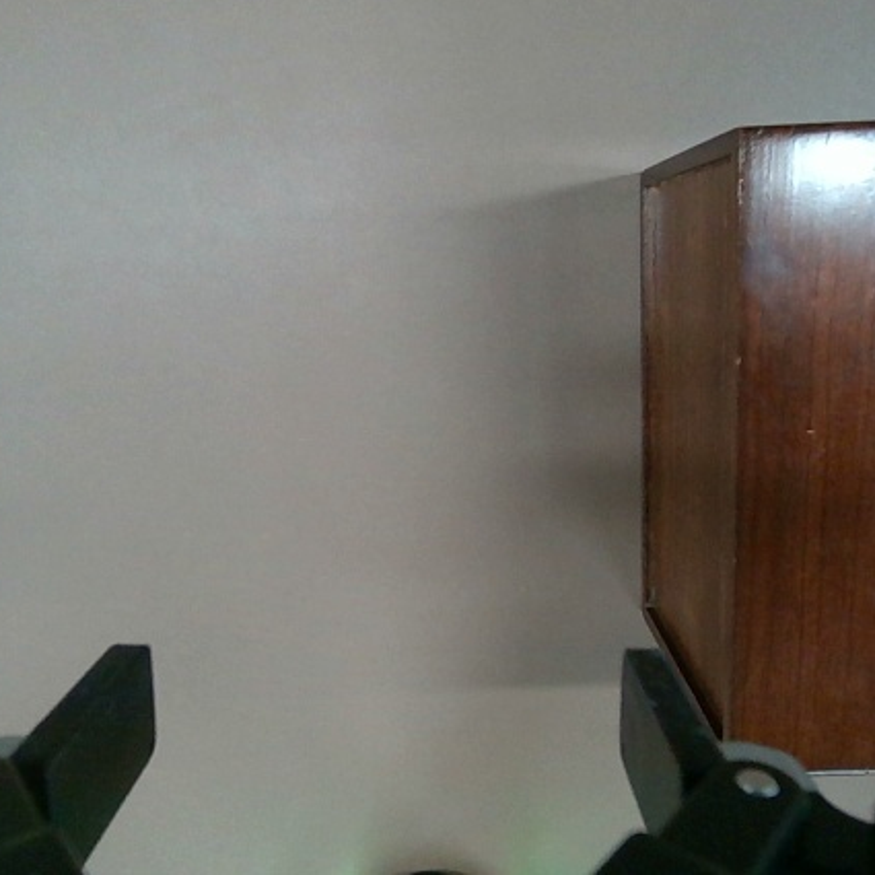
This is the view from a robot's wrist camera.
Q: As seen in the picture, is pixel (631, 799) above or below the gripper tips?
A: In the picture, pixel (631, 799) is below the gripper tips.
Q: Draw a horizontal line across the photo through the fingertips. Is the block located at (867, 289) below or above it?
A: The block located at (867, 289) appears above the fingertips in the photo.
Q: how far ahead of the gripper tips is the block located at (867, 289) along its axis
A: 23.5 centimetres forward.
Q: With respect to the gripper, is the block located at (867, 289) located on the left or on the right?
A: The block located at (867, 289)? right.
